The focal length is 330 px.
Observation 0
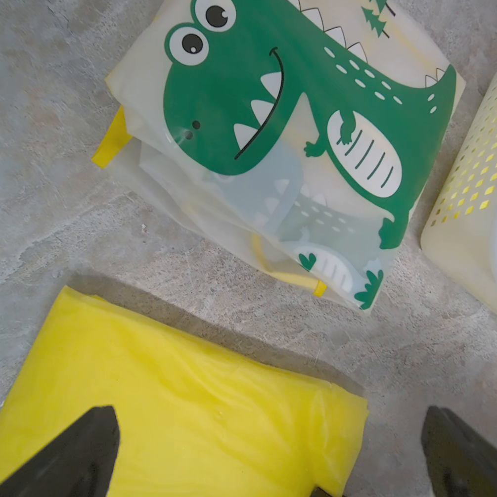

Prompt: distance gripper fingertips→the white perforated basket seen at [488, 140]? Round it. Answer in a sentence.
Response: The distance from the fingertips to the white perforated basket seen at [488, 140] is 25 centimetres.

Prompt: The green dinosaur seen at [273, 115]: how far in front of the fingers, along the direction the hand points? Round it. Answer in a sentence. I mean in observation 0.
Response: The forward distance from the fingertips along the tool axis to the green dinosaur seen at [273, 115] is 15 centimetres.

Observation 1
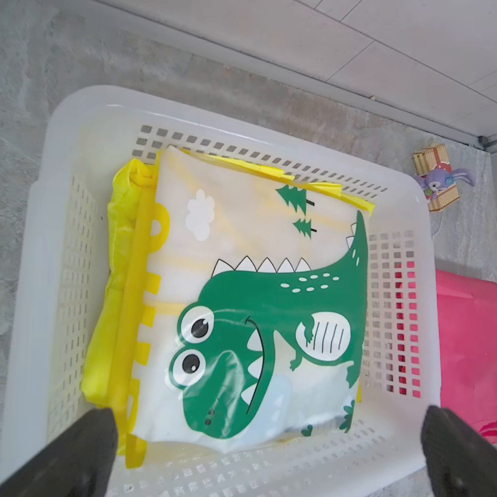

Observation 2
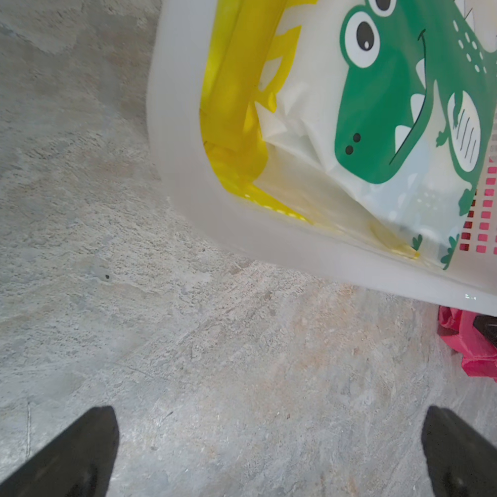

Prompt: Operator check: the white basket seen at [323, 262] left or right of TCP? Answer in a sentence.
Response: The side of the gripper that the white basket seen at [323, 262] is on is the right.

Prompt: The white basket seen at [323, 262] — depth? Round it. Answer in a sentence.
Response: Along the camera's viewing axis, the white basket seen at [323, 262] is 12 centimetres out.

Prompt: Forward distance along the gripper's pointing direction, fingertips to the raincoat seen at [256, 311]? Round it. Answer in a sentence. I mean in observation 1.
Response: The approach-axis offset between the TCP and the raincoat seen at [256, 311] is 13 centimetres.

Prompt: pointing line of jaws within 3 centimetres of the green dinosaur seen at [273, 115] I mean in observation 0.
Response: no

